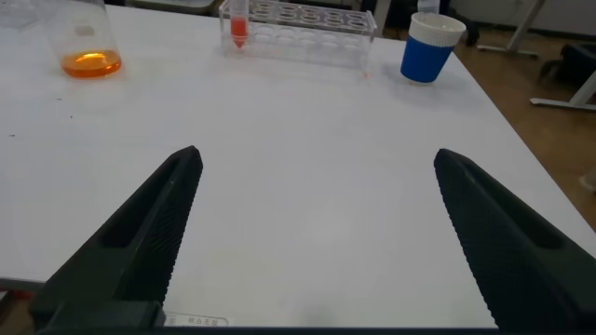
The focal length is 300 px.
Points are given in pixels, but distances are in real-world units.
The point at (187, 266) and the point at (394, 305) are 0.162 meters apart.
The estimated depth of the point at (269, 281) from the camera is 0.234 meters.
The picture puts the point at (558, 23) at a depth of 3.199 meters.
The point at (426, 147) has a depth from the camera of 0.375 meters.
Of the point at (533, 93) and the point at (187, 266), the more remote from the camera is the point at (533, 93).
